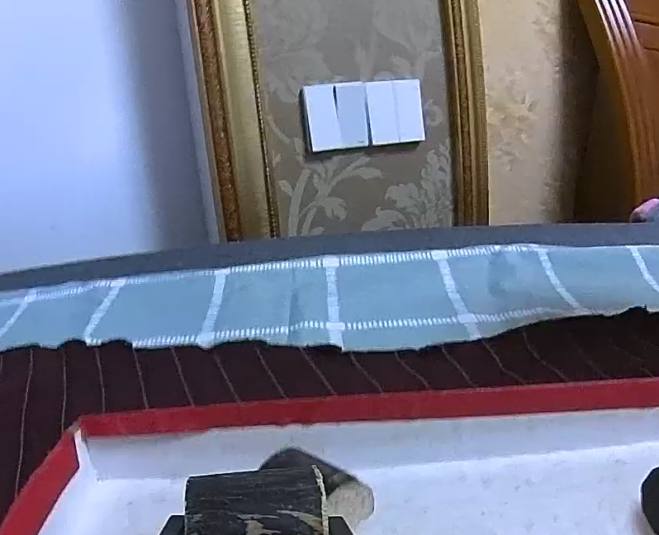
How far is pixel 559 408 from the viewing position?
0.871ft

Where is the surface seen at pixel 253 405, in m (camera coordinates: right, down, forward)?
(-0.033, 0.060, 0.263)

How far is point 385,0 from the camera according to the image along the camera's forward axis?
0.818 meters

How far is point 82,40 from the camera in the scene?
77.6cm

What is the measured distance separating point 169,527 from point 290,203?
28.85 inches

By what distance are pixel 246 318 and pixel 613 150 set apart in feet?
2.600

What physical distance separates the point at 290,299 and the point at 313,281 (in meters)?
0.033

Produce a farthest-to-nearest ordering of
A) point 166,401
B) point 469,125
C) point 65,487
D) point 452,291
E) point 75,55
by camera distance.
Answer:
point 469,125 → point 75,55 → point 452,291 → point 166,401 → point 65,487

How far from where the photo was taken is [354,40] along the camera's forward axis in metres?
0.818

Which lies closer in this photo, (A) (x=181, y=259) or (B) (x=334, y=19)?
(A) (x=181, y=259)

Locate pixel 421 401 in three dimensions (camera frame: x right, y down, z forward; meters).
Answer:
(0.041, 0.057, 0.264)

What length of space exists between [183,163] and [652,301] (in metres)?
0.653

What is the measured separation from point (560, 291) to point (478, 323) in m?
0.093

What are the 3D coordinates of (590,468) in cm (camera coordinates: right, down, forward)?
(12.2, 8.6, 25.4)

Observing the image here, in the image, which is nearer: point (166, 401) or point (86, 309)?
point (166, 401)

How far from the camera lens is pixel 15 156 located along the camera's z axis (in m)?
0.787

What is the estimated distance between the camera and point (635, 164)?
0.929 meters

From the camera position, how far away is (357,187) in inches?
34.46

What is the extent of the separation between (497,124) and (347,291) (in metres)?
0.636

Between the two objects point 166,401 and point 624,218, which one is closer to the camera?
point 166,401

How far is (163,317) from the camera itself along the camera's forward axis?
45.1 cm

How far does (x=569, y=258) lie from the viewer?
19.93 inches

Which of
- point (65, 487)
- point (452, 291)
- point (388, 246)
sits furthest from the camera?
point (388, 246)
